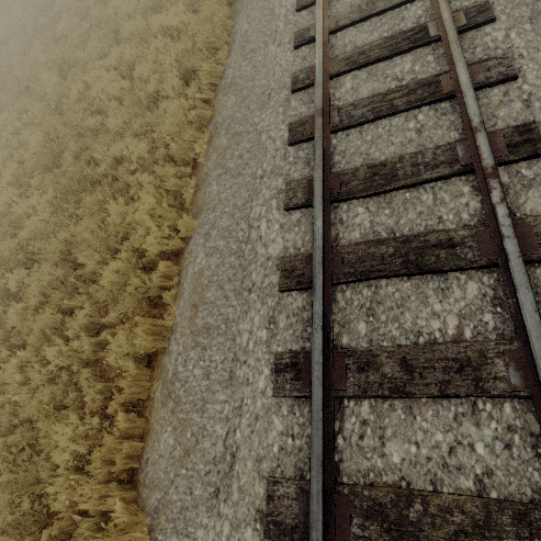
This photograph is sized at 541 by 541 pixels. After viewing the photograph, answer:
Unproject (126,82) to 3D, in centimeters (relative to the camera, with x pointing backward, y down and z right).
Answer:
(-778, -424, -322)

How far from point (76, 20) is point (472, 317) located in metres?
15.8

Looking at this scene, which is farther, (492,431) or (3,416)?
(3,416)

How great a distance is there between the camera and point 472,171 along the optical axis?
3.16 m

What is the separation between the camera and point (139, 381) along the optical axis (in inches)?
185

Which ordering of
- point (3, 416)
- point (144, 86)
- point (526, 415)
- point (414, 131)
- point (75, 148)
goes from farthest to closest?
1. point (75, 148)
2. point (144, 86)
3. point (3, 416)
4. point (414, 131)
5. point (526, 415)

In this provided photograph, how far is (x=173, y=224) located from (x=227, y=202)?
1.31 meters

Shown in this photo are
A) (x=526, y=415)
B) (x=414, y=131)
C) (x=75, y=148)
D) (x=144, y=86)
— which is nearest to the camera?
(x=526, y=415)

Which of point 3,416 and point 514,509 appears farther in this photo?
point 3,416

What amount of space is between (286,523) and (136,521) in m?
1.64

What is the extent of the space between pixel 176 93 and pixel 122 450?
20.6 feet

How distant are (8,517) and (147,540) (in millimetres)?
2279

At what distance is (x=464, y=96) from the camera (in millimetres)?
3270

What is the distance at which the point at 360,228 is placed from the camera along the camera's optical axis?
3.48 metres

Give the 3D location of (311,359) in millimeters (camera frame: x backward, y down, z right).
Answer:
(-3119, 771, 363)

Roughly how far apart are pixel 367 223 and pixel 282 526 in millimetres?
2644

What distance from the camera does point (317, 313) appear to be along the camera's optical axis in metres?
3.08

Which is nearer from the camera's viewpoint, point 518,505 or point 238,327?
point 518,505

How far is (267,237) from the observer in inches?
157

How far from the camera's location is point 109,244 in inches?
241

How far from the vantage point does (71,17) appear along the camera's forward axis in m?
13.0

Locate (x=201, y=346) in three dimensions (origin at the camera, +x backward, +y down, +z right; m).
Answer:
(-3.98, 0.83, -0.76)

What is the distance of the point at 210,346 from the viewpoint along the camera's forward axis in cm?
393
